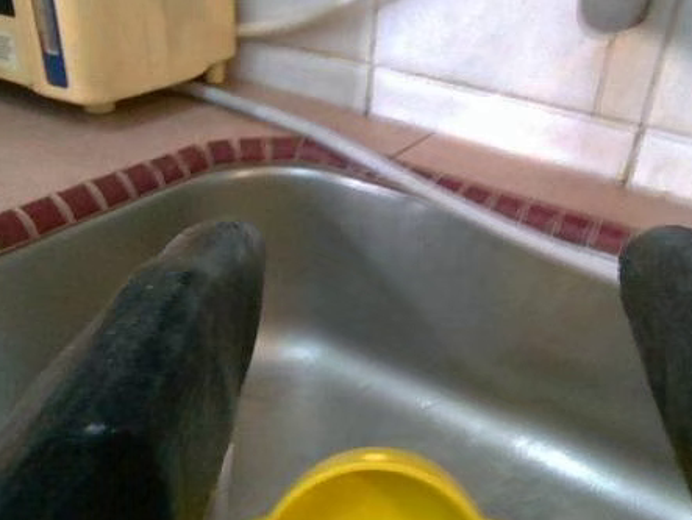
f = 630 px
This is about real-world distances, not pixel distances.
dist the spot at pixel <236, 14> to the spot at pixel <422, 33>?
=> Approx. 15.9 cm.
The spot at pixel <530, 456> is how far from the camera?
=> Approx. 36.7 cm.
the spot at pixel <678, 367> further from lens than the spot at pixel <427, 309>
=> No.
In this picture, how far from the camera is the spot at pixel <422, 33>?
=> Approx. 40.5 cm.
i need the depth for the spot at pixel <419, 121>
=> Approx. 43.0 cm.
